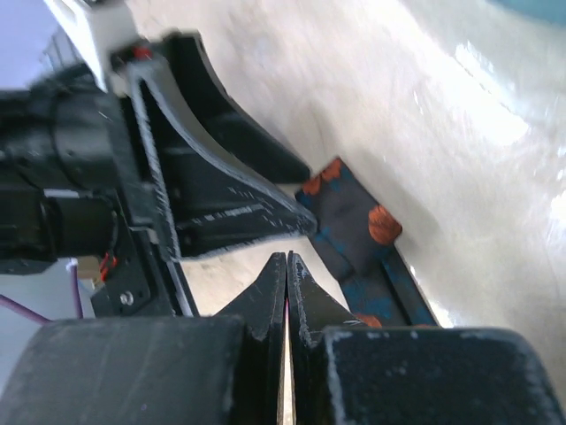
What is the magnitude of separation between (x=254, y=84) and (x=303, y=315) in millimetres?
247

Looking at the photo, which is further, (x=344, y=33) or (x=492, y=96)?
(x=344, y=33)

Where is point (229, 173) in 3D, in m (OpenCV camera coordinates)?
(-0.030, -0.022, 0.170)

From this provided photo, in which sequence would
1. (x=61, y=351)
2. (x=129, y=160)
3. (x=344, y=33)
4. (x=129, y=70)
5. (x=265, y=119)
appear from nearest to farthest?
1. (x=61, y=351)
2. (x=129, y=70)
3. (x=129, y=160)
4. (x=344, y=33)
5. (x=265, y=119)

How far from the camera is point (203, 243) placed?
0.631ft

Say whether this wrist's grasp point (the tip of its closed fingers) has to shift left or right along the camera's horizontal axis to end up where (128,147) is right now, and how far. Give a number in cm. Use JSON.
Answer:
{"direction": "left", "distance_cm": 7.2}

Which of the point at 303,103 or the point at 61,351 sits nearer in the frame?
the point at 61,351

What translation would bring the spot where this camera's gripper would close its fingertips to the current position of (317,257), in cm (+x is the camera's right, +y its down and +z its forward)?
(2.1, 1.1, 10.7)

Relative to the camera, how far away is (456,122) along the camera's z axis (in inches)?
8.05

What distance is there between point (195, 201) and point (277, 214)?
44mm

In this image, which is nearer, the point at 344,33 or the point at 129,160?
the point at 129,160

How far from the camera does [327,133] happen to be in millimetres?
251

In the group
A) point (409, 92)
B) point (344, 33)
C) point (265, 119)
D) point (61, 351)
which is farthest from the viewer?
point (265, 119)

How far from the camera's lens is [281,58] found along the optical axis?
0.273 m

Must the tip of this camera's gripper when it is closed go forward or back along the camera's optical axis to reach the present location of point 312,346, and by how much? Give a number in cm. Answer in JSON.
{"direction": "back", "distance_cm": 10.8}

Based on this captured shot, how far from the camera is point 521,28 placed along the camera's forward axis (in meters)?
0.187

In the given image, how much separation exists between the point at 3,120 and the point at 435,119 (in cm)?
23.5

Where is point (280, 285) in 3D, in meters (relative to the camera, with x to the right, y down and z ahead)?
(-0.003, 0.020, 0.105)

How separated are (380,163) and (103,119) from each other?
16.2 centimetres

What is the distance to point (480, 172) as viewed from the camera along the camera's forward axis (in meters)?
0.198

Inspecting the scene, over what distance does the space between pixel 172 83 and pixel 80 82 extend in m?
0.064

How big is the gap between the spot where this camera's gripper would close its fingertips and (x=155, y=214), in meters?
0.071

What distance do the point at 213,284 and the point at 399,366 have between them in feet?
0.971

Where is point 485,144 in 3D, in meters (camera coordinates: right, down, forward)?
(0.111, -0.042, 0.197)

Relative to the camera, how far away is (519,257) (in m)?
0.187

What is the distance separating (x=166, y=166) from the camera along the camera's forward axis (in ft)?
0.535

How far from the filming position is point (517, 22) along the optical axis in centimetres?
18.8
